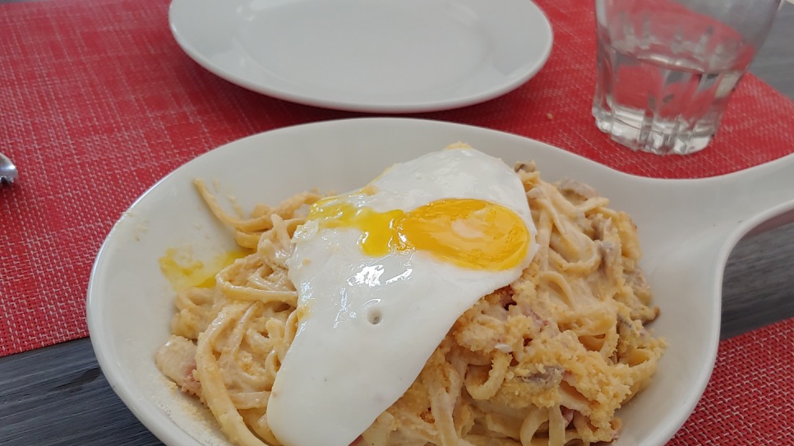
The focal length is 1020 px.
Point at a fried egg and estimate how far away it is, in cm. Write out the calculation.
Location: (390, 288)
Opposite edges: (279, 440), (491, 158)
Size in pixels = sqrt((491 - 279)^2 + (440 - 158)^2) = 353 px
Real size: about 12.6 cm
Distance = focal length * real size / size in pixels = 1020 * 12.6 / 353 = 36.4 cm
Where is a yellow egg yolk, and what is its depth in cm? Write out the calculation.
Location: (434, 232)
Opposite edges: (308, 217), (529, 240)
Size in pixels = sqrt((529 - 308)^2 + (240 - 217)^2) = 222 px
Real size: about 8.3 cm
Distance = focal length * real size / size in pixels = 1020 * 8.3 / 222 = 38.1 cm
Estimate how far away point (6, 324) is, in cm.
40.6
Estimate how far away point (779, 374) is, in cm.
42.9
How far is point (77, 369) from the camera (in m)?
0.393
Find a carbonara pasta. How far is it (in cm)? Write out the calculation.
Location: (481, 365)
Opposite edges: (156, 356), (662, 340)
Size in pixels = sqrt((662 - 156)^2 + (356 - 340)^2) = 506 px
Real size: about 18.6 cm
Distance = focal length * real size / size in pixels = 1020 * 18.6 / 506 = 37.5 cm
